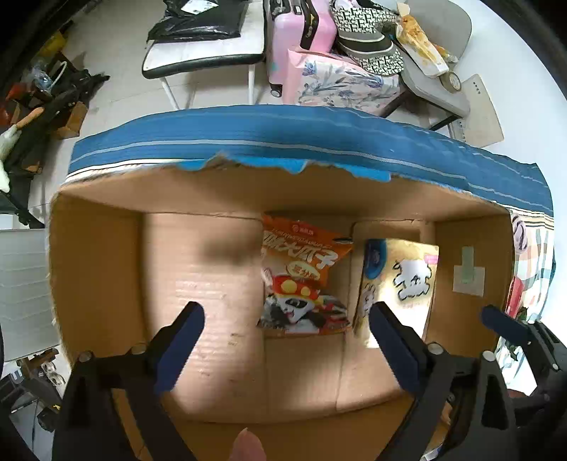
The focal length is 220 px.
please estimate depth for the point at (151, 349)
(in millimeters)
I'd say 66 millimeters.
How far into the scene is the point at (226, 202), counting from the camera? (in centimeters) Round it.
15 centimeters from the camera.
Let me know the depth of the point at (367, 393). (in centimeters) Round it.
Maybe 21 centimeters.
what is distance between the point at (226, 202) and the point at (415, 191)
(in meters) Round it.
Just about 0.12 meters.
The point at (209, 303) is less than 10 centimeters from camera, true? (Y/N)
N
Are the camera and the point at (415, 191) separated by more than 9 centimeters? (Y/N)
Y
